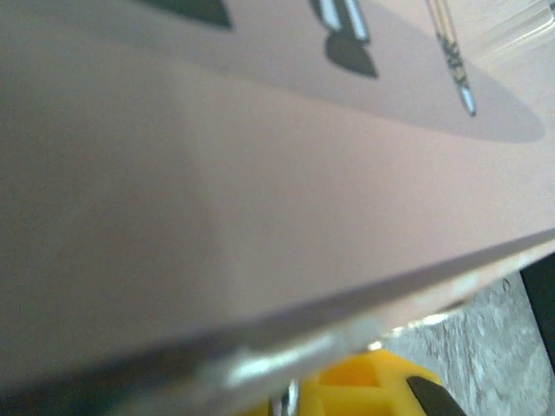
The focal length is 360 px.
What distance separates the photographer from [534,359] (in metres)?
0.257

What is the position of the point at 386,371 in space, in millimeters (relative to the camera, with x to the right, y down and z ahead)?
(20, 30, 65)

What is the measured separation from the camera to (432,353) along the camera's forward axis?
17.4cm

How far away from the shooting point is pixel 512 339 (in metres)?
0.240

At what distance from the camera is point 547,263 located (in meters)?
0.272

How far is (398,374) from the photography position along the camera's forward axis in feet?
0.210

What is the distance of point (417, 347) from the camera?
167mm

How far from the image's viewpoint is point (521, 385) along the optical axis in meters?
0.231

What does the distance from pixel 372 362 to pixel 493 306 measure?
0.208 m

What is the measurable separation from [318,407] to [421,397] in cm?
1.7

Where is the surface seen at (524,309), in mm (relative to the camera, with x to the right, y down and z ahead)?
(185, 76, 267)

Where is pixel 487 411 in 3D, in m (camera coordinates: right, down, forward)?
(0.116, 0.112, 0.196)

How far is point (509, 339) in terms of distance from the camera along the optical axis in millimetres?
237

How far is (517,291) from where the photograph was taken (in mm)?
267
